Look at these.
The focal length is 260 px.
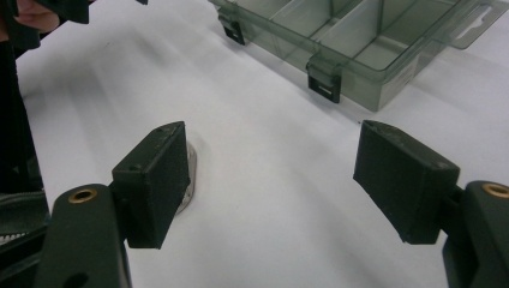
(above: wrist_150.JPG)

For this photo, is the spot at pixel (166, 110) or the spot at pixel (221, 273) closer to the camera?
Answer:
spot at pixel (221, 273)
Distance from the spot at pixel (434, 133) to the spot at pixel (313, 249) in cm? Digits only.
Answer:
10.1
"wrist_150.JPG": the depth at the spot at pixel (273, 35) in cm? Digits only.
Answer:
20.3
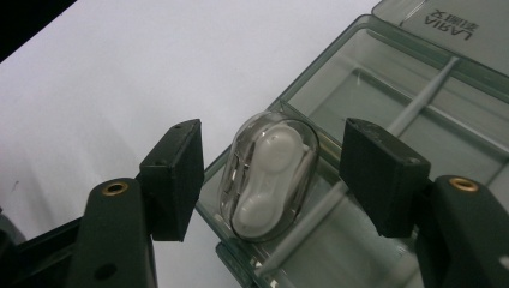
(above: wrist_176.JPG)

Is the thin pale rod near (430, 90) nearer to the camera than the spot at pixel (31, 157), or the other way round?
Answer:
thin pale rod near (430, 90)
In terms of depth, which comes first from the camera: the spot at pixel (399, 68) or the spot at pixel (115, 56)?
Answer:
spot at pixel (399, 68)
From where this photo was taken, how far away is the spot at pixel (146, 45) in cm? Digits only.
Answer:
23.3
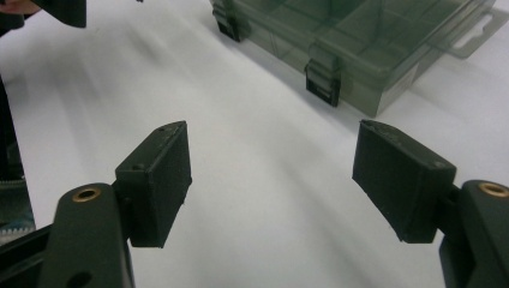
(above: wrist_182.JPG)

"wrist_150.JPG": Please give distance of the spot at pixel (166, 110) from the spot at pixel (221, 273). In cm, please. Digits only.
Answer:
15.5
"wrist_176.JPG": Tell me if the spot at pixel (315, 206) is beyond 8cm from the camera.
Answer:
yes
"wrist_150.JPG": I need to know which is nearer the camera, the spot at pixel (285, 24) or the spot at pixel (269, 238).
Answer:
spot at pixel (269, 238)
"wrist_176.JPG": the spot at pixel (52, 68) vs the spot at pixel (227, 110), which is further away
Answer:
spot at pixel (52, 68)
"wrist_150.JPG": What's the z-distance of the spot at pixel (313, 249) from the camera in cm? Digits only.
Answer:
14.5
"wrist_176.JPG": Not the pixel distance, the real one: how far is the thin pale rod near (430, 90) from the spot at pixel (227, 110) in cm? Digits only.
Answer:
12.2
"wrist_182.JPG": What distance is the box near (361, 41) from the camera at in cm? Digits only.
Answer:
15.2
